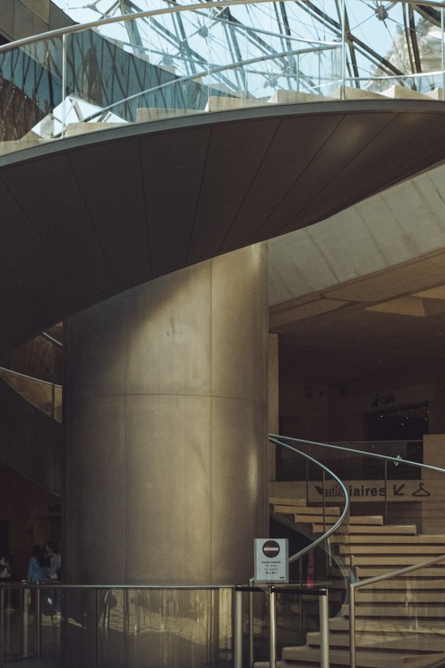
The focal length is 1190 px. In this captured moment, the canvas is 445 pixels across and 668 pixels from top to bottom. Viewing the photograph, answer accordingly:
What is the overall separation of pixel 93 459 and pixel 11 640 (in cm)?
240

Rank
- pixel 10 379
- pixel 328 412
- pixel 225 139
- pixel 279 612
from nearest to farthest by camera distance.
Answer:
pixel 225 139 < pixel 279 612 < pixel 10 379 < pixel 328 412

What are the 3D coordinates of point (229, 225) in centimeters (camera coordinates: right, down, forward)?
(7, -109, 1200)

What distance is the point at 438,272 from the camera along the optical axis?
24356 mm

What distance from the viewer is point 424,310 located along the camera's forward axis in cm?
2951

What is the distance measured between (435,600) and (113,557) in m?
3.50

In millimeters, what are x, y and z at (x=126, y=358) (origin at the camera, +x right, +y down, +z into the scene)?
(-1063, 274, 13184)

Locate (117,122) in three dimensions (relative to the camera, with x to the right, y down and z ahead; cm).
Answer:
(-94, -190, 1067)

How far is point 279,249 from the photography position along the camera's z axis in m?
25.7

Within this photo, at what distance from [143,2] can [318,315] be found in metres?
11.7

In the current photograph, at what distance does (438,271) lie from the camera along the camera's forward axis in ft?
79.7

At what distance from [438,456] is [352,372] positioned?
10668 millimetres

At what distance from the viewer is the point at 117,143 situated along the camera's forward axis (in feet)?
34.1

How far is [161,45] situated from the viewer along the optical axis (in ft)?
37.8

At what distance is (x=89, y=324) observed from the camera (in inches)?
529

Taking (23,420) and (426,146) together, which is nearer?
(426,146)

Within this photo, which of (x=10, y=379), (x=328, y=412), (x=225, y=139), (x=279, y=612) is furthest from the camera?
(x=328, y=412)

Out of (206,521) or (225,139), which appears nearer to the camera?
(225,139)

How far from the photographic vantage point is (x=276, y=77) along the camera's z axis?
444 inches

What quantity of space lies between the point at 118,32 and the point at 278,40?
1.57 meters

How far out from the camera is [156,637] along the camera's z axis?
12456mm

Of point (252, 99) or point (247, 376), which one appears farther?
point (247, 376)

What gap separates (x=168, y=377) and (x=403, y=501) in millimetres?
9668
